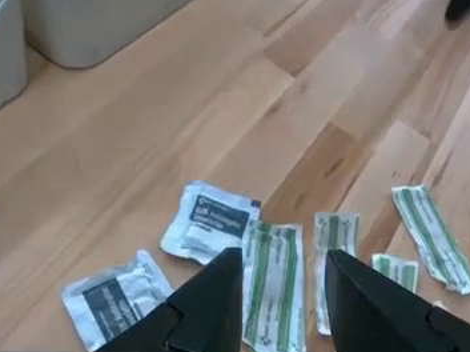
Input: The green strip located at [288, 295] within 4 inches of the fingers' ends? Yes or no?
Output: No
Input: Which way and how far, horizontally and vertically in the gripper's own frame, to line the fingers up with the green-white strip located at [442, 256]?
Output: Right 5.2 inches, down 3.6 inches
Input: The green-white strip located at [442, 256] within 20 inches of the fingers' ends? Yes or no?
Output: Yes
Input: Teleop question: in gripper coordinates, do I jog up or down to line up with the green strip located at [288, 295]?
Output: Down
